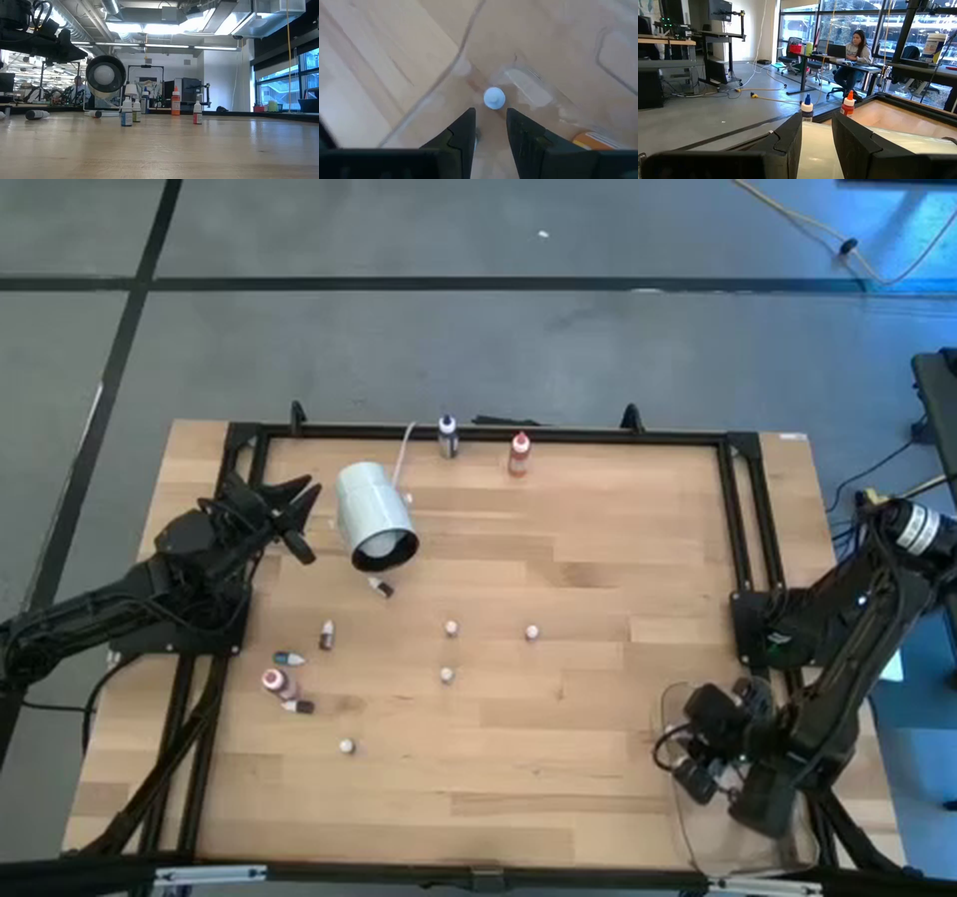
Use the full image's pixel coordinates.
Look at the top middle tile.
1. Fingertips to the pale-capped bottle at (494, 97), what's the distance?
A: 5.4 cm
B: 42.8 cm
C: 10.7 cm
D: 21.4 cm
A: 5.4 cm
